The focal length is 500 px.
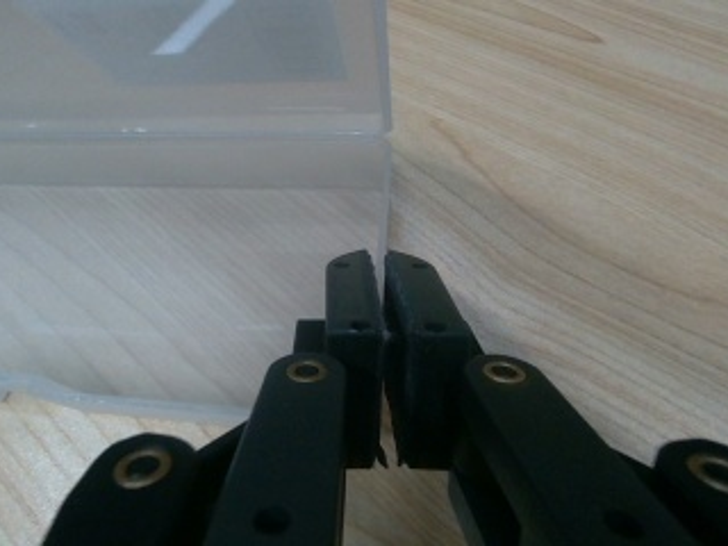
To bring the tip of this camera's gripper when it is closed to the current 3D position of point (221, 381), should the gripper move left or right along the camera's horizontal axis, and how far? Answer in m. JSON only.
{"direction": "left", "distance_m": 0.030}

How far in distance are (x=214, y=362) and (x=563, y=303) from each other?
86mm

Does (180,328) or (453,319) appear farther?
(180,328)

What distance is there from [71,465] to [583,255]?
0.445 ft

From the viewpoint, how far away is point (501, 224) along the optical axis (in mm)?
136

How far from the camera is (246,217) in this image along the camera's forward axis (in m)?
0.140

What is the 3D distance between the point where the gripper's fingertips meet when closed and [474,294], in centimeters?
3.1

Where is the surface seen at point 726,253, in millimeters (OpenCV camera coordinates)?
(90, -5, 129)

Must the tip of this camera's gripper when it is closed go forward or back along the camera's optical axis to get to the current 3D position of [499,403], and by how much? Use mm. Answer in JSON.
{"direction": "back", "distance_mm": 48}

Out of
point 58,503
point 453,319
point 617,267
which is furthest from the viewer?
point 617,267

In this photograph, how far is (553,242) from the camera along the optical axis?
0.435 ft

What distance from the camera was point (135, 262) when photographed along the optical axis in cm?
13.5

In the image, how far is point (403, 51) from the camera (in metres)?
0.168

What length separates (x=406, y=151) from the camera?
0.489 ft

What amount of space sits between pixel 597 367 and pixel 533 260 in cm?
3.0

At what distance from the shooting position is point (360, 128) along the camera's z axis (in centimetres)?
12.4

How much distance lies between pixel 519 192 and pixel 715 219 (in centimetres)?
4.8

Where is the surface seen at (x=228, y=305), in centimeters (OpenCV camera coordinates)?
(-3.6, 0.9, 12.8)

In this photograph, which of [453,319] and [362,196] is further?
[362,196]

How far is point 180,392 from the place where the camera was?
0.344 feet

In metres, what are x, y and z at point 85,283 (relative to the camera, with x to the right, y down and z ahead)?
(-0.078, 0.003, 0.133)

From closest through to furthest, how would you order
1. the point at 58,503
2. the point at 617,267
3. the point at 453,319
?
the point at 453,319 → the point at 58,503 → the point at 617,267

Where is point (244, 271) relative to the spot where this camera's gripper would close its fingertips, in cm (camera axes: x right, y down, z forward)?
(-3.3, -0.7, 1.9)

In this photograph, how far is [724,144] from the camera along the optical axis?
0.144 m

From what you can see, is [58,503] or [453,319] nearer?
[453,319]

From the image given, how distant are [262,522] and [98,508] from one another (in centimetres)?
1.7

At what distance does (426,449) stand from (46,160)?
0.141m
